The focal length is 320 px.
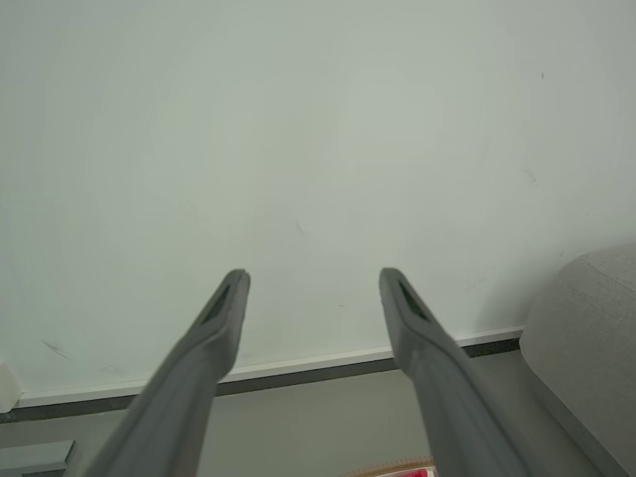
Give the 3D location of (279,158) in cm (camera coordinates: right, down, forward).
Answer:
(-6.1, -12.6, 51.3)

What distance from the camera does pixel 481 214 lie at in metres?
0.62

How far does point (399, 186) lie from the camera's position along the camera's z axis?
569 mm

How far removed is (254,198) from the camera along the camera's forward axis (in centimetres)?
53.0

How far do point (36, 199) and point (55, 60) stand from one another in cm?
20.4

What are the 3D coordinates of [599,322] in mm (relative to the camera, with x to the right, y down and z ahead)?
(420, 125, 477)

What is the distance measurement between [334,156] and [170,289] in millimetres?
369

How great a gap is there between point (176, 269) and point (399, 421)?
0.52 meters

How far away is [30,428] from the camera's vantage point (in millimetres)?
600

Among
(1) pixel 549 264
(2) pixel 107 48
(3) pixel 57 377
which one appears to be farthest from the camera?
(1) pixel 549 264

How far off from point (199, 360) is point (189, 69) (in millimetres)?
477

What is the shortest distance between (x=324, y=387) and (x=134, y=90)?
2.164 feet

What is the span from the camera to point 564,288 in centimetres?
54.8

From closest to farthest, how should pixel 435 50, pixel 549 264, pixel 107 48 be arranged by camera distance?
1. pixel 107 48
2. pixel 435 50
3. pixel 549 264

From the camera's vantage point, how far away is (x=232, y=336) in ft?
0.28

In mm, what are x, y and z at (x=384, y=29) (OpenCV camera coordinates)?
(94, -296, 468)

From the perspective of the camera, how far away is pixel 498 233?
2.124ft

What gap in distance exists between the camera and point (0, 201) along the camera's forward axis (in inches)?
18.08

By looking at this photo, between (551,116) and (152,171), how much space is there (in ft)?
2.19

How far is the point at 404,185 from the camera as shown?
569mm

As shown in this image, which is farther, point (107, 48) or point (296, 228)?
point (296, 228)

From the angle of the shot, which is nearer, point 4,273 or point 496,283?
point 4,273
